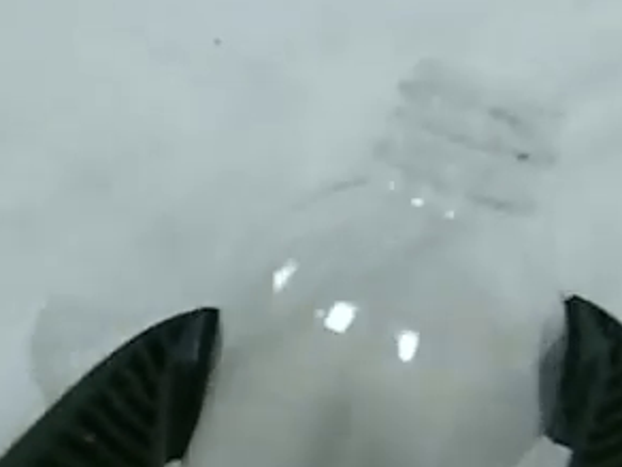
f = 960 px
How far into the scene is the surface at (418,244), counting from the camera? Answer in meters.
Around 0.146 m.
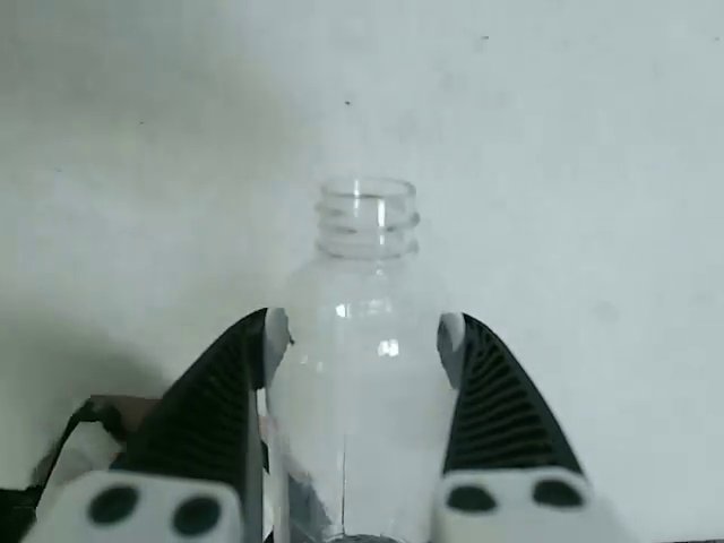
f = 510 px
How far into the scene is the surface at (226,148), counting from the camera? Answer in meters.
Around 0.189 m.
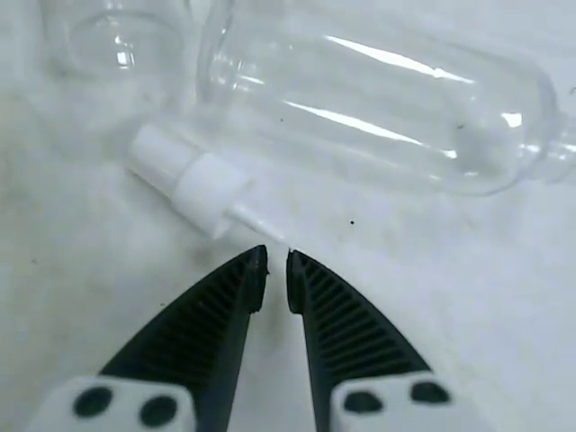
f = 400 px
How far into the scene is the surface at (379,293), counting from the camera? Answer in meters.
Around 0.143 m.
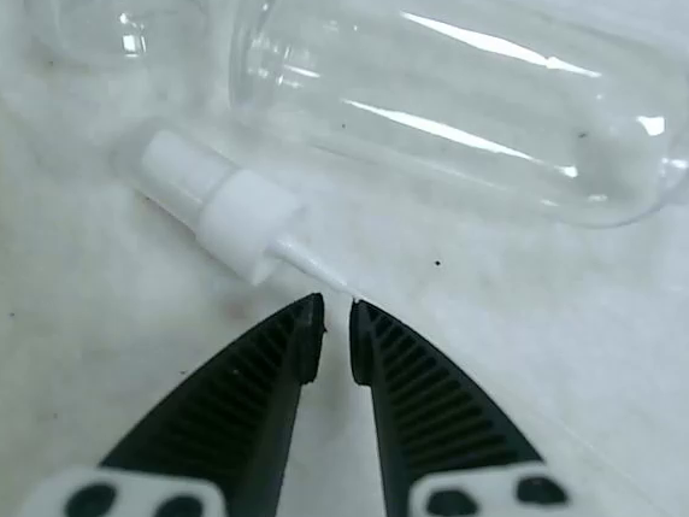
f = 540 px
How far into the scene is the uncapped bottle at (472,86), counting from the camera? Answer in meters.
Around 0.152 m.
